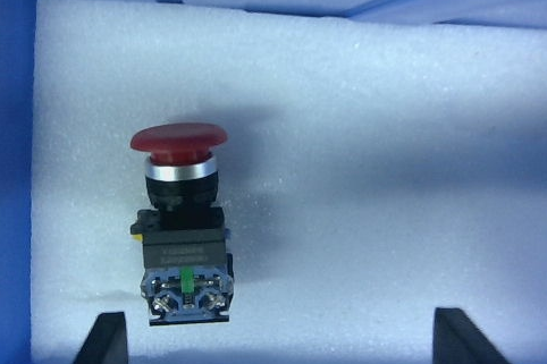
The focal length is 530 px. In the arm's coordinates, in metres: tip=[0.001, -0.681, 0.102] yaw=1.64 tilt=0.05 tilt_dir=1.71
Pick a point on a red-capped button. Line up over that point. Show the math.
Red-capped button: at (182, 225)
Where the gripper would land: (256, 242)
Gap right in the picture: about -0.031 m
Gap up in the picture: about 0.017 m
Picture right, in the arm's axes = (cos(yaw), sin(yaw)) = (cos(1.64), sin(1.64)) = (-0.069, 0.998)
Picture up, in the arm's axes = (-sin(yaw), cos(yaw)) = (-0.998, -0.069)
Move = gap right * picture right + gap up * picture up = -0.031 * (-0.069, 0.998) + 0.017 * (-0.998, -0.069) = (-0.015, -0.032) m
New position = tip + move = (0.001, -0.681) + (-0.015, -0.032) = (-0.014, -0.713) m
Distance to move = sqrt((-0.015)^2 + (-0.032)^2) = 0.035 m
Lined up before moving (within 0.02 m)? 0.035 >= 0.02, so no
